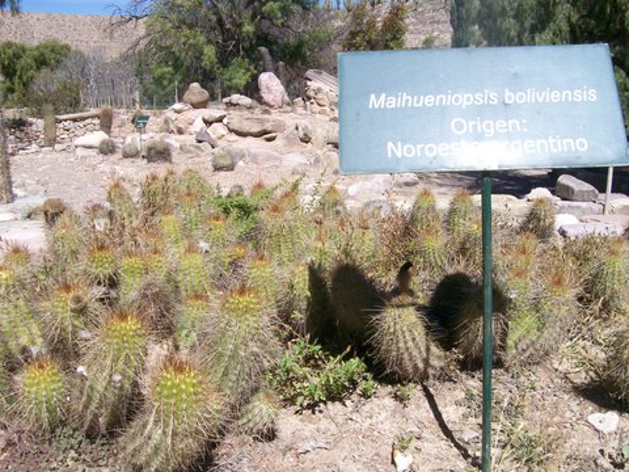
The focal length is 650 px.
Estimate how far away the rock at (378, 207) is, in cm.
700.8
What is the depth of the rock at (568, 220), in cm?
678.5
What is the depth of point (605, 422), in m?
3.225
